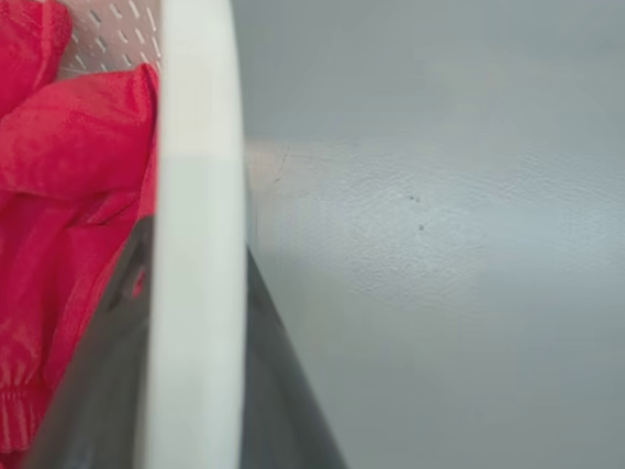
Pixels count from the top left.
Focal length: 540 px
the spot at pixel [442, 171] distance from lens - 8 inches
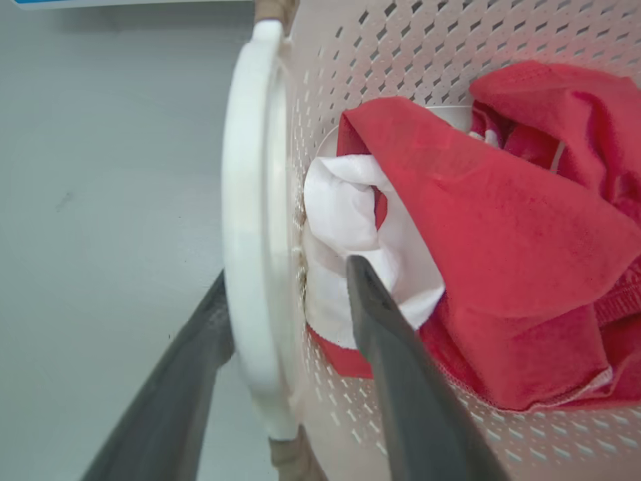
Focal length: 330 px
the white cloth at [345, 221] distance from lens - 7 inches
